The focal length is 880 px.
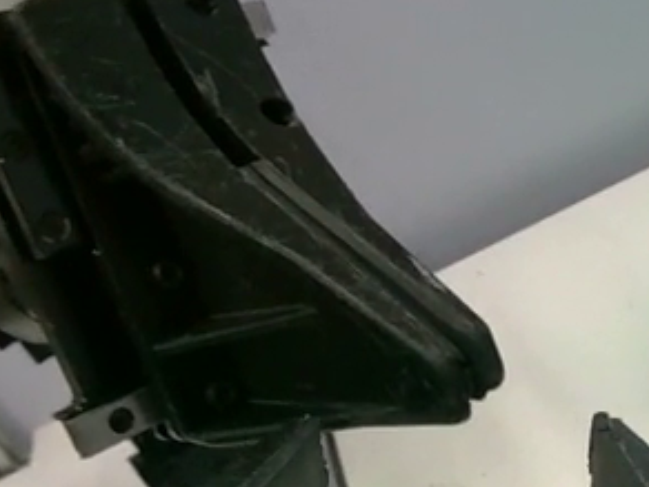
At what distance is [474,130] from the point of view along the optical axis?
0.796 meters

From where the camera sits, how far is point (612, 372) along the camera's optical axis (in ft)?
1.896

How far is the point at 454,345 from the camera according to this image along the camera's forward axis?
0.154 metres

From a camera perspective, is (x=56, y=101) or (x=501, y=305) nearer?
(x=56, y=101)

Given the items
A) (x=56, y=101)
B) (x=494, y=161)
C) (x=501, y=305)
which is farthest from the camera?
(x=494, y=161)

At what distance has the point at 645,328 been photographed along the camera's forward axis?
0.598 meters

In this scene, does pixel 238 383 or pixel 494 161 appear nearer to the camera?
pixel 238 383

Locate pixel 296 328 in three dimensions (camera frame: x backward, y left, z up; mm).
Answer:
(-177, 5, -17)

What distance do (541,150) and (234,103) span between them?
2.150ft

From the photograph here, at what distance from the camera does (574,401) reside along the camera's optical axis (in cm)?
57.1

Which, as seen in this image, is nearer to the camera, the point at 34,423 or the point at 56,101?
the point at 56,101

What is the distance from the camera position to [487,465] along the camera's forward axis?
0.558m

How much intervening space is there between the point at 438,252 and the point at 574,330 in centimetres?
22.4

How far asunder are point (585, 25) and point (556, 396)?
0.364 metres

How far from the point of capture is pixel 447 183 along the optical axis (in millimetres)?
813

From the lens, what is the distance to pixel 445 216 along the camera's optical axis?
826 mm

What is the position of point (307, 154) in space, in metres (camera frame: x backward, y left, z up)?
(-0.193, 0.003, 0.019)

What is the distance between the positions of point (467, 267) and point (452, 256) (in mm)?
65

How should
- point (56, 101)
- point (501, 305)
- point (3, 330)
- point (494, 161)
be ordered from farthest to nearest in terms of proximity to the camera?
point (494, 161) → point (501, 305) → point (3, 330) → point (56, 101)

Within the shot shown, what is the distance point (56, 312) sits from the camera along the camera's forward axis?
21.1 cm

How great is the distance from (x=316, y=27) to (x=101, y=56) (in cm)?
56.5

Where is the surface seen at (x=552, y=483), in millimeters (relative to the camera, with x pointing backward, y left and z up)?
(-518, -140, -149)
